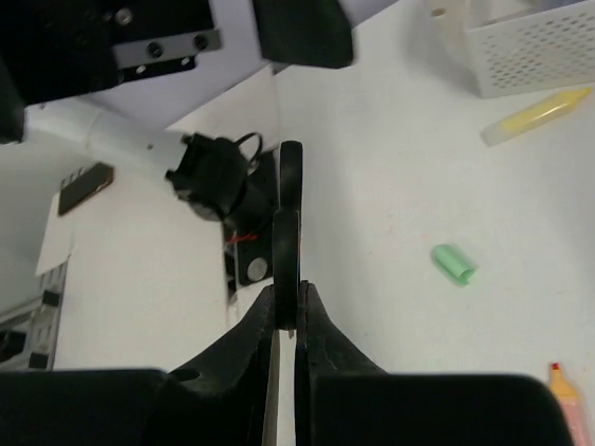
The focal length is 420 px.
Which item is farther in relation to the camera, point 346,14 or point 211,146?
point 211,146

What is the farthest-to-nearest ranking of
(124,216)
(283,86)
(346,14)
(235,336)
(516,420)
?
(124,216) > (283,86) > (346,14) > (235,336) > (516,420)

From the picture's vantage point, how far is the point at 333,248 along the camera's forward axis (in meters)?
0.49

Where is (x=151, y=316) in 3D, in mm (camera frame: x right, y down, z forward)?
(-216, 139, 618)

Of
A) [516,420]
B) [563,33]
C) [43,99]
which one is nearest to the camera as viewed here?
[516,420]

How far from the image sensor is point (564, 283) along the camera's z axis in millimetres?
352

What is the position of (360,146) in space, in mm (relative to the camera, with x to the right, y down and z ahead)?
(81, -98, 538)

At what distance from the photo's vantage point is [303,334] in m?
0.10

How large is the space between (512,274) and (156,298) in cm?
48.4

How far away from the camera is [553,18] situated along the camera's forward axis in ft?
1.18

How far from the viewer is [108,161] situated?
0.47m

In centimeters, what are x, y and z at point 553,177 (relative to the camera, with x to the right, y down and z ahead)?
(24.6, -4.4, 39.4)

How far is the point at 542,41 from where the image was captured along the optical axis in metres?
0.38

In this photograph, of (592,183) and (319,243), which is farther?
(319,243)

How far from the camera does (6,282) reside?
4.614 ft

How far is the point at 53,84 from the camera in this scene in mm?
160

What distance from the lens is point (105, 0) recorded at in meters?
0.17

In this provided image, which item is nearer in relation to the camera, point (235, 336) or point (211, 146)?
point (235, 336)

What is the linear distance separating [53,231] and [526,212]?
2.899 ft

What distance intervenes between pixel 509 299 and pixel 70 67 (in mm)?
372

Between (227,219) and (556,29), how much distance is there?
386 mm

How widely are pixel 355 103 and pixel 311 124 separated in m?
0.07

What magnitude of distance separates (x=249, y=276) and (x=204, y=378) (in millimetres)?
476
